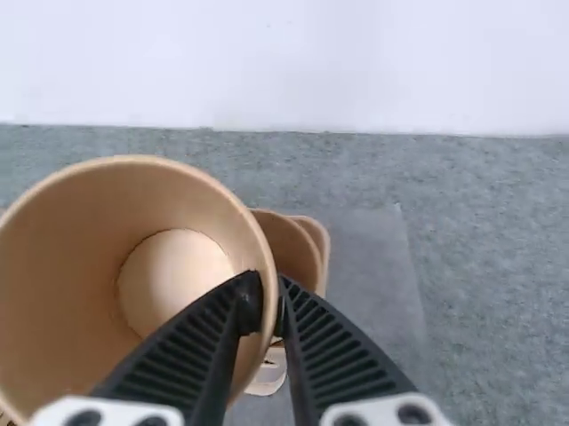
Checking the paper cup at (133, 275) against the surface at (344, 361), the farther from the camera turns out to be the paper cup at (133, 275).
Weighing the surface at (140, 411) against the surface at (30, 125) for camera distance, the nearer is the surface at (140, 411).
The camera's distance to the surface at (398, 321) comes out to 37 centimeters.
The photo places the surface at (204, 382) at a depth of 9 centimeters.
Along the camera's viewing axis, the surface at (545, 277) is 41 centimeters out.
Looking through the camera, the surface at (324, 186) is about 44 centimeters away.
